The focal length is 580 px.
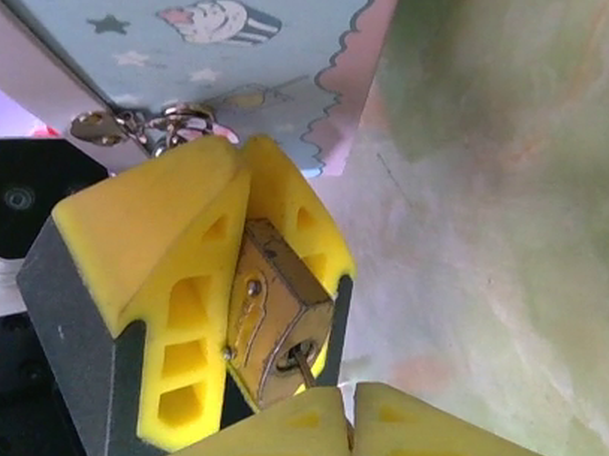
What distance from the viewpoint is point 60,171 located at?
7.59 inches

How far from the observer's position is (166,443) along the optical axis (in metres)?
0.12

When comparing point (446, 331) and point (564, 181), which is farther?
point (446, 331)

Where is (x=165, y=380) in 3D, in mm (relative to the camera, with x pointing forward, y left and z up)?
(115, 26, -29)

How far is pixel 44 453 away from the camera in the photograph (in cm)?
13.9

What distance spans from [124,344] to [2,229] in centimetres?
9.0

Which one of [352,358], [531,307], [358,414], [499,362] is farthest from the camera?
[352,358]

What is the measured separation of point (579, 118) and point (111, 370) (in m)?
0.10

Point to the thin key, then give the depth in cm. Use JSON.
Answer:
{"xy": [307, 373], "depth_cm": 12.0}

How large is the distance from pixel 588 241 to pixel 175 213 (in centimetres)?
7.7

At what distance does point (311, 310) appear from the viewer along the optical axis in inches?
4.19

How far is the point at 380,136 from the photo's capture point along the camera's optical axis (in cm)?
21.3

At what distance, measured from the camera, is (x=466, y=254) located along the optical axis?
15.8cm

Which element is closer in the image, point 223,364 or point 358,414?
point 358,414

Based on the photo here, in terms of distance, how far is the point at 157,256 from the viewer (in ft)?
0.35

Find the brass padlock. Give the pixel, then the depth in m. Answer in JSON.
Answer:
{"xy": [280, 308], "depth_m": 0.109}

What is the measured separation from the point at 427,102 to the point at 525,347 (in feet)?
0.24

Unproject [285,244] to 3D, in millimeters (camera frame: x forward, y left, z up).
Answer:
(117, 4, -3)

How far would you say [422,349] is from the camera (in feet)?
0.68
